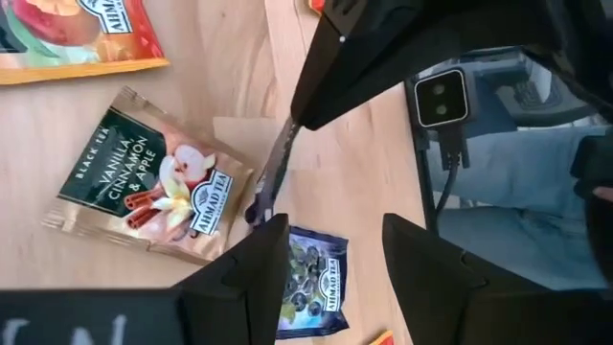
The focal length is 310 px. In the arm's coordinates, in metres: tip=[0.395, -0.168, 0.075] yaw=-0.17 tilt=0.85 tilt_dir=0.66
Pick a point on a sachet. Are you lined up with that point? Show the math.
Sachet: at (273, 177)
Going straight down, the gripper lands at: (239, 237)
Gap right in the picture ≈ -0.015 m (measured in the arm's xy plane; from this camera angle, the point appears right of the landing spot)
Gap up in the picture ≈ 0.021 m
Picture right, in the arm's axes = (cos(yaw), sin(yaw)) = (cos(-0.17), sin(-0.17)) = (0.986, -0.169)
Picture up, in the arm's axes = (-sin(yaw), cos(yaw)) = (0.169, 0.986)
Move = gap right * picture right + gap up * picture up = -0.015 * (0.986, -0.169) + 0.021 * (0.169, 0.986) = (-0.011, 0.023) m
Target = tip + move = (0.395, -0.168) + (-0.011, 0.023) = (0.384, -0.145) m
Distance to move = sqrt((-0.011)^2 + 0.023^2) = 0.025 m
Lined up (within 0.02 m)? 0.025 >= 0.02, so no
